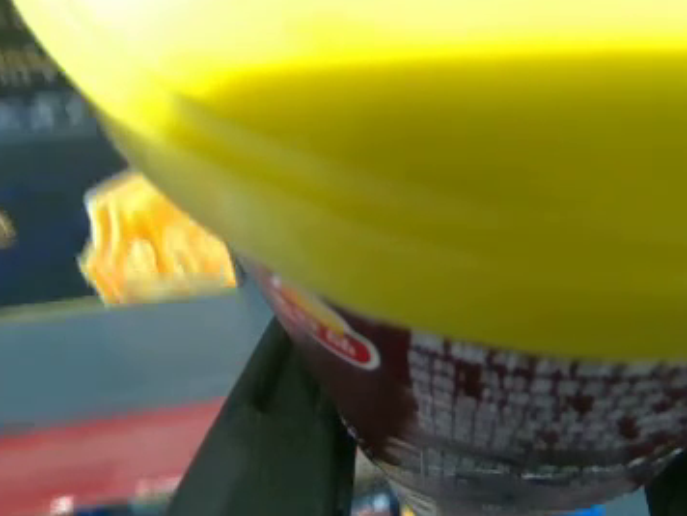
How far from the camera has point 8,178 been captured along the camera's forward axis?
29.5 cm

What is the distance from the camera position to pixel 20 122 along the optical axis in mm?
284

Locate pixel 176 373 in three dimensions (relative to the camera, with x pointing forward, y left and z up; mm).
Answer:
(312, 76, -54)

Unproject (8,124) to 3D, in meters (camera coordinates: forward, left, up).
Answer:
(0.284, 0.136, 0.055)

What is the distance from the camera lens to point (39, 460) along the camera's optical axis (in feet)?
0.975

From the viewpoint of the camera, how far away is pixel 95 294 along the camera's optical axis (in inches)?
13.37

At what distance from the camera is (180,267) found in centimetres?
33.3

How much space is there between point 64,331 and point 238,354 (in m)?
0.089

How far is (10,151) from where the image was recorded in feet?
0.945

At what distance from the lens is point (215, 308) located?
34.0cm

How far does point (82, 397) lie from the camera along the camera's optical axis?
0.306 m

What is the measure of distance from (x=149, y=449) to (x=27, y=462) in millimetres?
50

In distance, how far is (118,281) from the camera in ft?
1.100

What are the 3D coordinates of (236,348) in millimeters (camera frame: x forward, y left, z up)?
(320, 50, -44)
